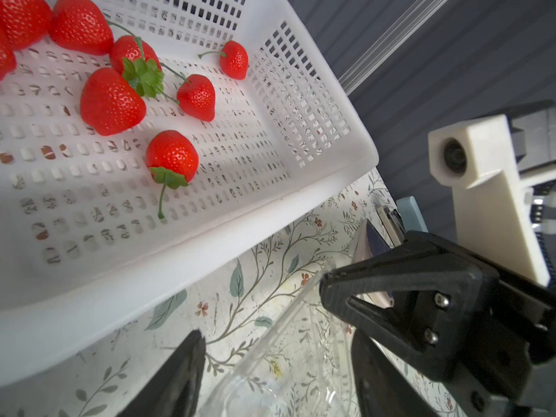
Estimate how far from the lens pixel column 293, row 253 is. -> ~271 mm
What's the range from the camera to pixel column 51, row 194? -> ~148 mm
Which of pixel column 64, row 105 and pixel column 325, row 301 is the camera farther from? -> pixel column 64, row 105
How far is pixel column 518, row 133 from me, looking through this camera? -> ~104 mm
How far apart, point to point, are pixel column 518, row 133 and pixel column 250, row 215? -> ~124 mm
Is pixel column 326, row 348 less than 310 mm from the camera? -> yep
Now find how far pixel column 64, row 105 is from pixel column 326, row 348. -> ~302 mm
